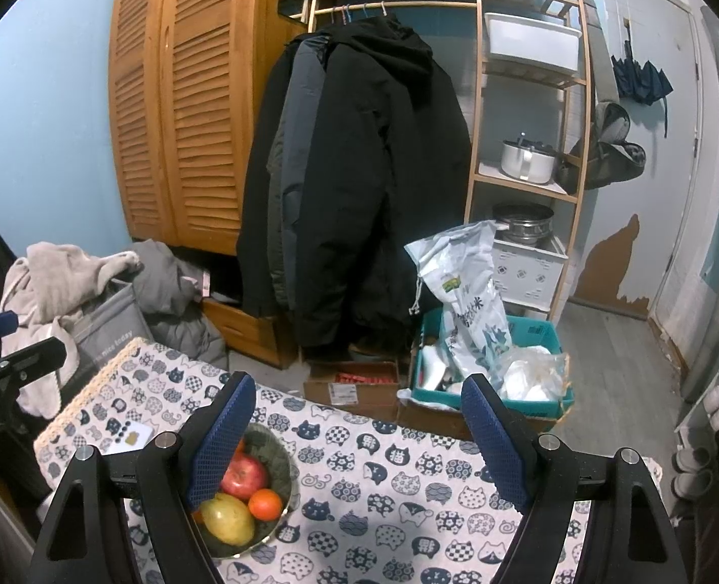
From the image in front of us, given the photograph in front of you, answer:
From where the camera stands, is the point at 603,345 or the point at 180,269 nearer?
the point at 180,269

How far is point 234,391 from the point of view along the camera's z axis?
9.7cm

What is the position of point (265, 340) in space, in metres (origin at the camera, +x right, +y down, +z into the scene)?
(-0.314, 0.159, 1.002)

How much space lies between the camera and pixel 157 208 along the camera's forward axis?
0.909 metres

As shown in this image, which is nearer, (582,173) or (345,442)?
(345,442)

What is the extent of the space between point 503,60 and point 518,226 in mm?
456

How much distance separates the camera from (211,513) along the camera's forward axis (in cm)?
27.6

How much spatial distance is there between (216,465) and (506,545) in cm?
45.1

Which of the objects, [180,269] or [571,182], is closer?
[571,182]

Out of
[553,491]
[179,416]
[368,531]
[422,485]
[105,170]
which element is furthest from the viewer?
[105,170]

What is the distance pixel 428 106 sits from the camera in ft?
2.259

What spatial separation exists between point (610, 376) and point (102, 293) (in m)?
1.864

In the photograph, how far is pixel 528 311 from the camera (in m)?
0.772

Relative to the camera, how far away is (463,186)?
2.570ft

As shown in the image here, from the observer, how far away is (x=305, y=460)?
42.2 centimetres

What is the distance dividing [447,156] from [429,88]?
0.196 meters

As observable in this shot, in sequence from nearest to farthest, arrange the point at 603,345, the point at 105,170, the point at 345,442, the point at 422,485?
the point at 422,485 < the point at 345,442 < the point at 105,170 < the point at 603,345

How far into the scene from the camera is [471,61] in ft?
2.521

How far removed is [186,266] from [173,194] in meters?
0.282

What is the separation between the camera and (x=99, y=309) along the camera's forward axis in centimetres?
52.4

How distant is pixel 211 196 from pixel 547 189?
906mm

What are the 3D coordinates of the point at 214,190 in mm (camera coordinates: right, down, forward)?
(-409, -287, 785)

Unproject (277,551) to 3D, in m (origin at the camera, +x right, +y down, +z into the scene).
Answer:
(-0.104, 0.331, 0.287)
